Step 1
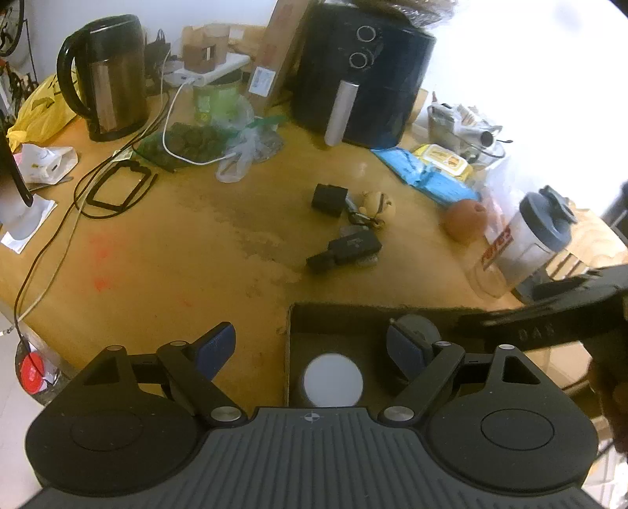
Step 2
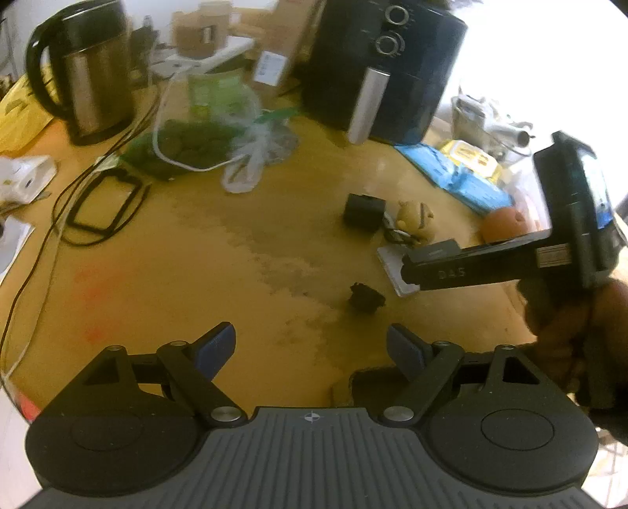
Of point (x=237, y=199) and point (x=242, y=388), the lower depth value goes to point (x=242, y=388).
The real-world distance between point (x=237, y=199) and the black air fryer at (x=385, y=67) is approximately 304 mm.
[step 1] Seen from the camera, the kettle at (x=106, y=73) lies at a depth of 362 mm.
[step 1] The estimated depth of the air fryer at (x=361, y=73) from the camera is 440 mm.
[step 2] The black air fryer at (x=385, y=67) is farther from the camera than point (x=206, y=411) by 307 mm.
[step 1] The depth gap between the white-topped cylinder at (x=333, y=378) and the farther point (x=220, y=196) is 187 mm.
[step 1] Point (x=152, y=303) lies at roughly 304 mm from the camera.
